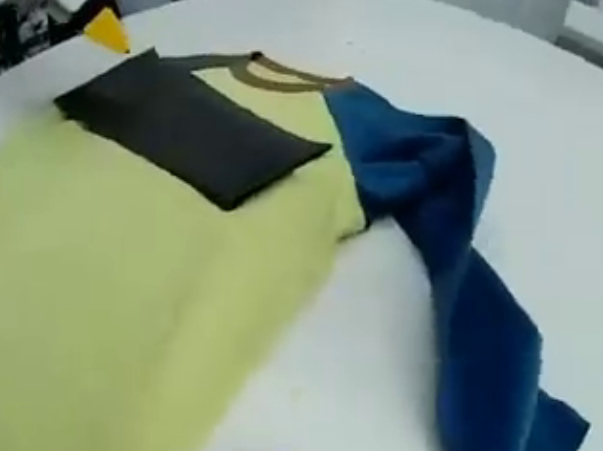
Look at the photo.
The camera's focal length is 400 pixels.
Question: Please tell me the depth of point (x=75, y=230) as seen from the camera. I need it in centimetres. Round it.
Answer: 23

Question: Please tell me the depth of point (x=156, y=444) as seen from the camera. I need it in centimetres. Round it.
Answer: 14

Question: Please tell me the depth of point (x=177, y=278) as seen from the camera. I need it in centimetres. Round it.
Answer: 20

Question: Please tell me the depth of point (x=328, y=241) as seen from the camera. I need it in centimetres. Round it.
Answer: 22

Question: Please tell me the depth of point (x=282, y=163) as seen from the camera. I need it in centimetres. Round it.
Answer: 27

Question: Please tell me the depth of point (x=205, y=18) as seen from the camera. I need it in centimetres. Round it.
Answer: 60

